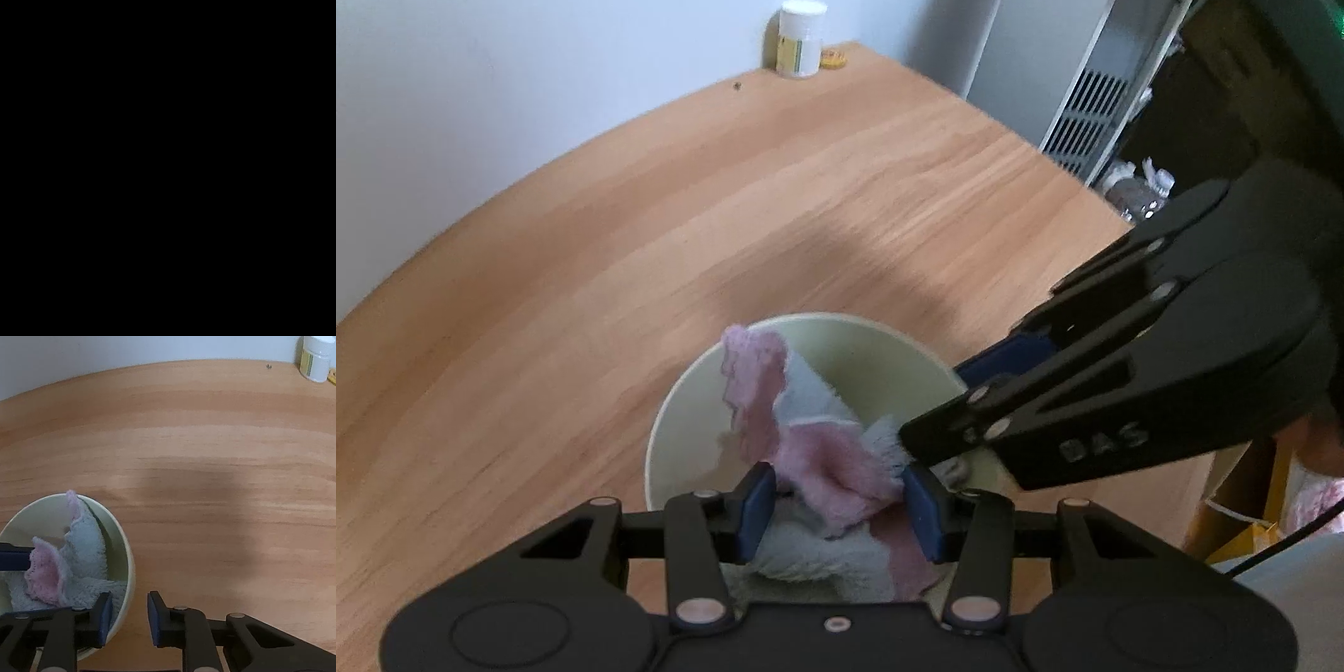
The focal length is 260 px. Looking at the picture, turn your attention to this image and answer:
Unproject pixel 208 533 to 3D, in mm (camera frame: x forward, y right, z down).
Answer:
(213, 34, 24)

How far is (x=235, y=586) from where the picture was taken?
0.625 ft

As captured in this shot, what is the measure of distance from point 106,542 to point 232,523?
0.359 ft

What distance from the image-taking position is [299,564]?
19.0 centimetres

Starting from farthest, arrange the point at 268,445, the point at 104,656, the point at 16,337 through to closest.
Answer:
the point at 16,337 > the point at 268,445 > the point at 104,656

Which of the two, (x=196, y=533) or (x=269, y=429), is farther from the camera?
(x=269, y=429)

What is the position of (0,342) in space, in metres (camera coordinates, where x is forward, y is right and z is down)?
(0.273, -0.230, -0.255)

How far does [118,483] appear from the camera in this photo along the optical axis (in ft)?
0.818

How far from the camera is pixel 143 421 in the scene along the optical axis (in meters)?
0.282

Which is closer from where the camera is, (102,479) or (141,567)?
(141,567)

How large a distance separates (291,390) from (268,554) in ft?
0.686

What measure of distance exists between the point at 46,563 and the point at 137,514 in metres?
0.099

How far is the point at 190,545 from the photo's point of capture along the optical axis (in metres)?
0.211

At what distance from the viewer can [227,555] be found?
20.3cm

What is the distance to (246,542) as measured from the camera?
20.5 centimetres

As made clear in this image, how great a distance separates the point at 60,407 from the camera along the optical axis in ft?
1.065

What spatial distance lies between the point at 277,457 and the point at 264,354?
0.571 feet

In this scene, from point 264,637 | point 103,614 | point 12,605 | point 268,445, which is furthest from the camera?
point 268,445

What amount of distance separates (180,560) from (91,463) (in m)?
0.141

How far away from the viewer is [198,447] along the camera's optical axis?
0.254 meters

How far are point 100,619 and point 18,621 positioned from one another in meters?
0.035

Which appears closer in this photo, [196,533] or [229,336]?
[196,533]

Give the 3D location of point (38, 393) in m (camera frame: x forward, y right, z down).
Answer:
(0.358, -0.199, -0.187)
